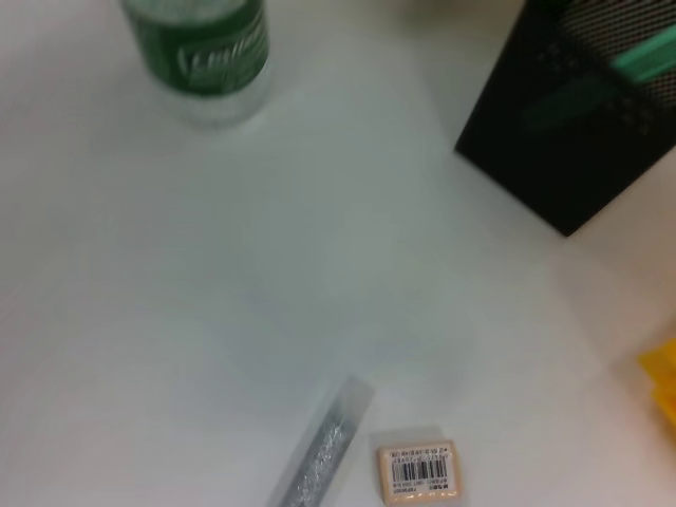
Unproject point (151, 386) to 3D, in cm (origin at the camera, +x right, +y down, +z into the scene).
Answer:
(-8.2, 5.6, 27.3)

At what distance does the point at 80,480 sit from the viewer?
260 millimetres

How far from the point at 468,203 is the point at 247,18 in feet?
0.43

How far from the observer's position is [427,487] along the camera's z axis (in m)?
0.26

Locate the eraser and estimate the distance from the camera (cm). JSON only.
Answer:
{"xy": [420, 470], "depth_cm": 25.7}

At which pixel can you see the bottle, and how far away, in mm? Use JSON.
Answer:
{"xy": [206, 53], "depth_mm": 257}

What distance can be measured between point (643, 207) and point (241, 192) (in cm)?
19.7

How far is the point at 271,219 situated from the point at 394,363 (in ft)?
0.29

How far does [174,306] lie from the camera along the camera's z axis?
0.932ft

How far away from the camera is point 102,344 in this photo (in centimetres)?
27.7

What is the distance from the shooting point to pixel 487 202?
0.31 m

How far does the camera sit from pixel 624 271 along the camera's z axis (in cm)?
30.5

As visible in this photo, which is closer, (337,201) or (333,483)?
(333,483)

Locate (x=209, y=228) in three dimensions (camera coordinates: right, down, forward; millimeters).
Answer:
(-63, -12, 297)

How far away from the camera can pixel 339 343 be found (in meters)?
0.28

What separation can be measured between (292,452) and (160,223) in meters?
0.12

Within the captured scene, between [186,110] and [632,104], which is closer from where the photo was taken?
[632,104]

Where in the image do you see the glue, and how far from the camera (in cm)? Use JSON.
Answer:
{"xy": [317, 465], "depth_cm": 26.6}

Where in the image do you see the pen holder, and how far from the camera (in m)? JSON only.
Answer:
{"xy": [570, 137], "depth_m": 0.253}

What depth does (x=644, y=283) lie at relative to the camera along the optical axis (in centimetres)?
30.4
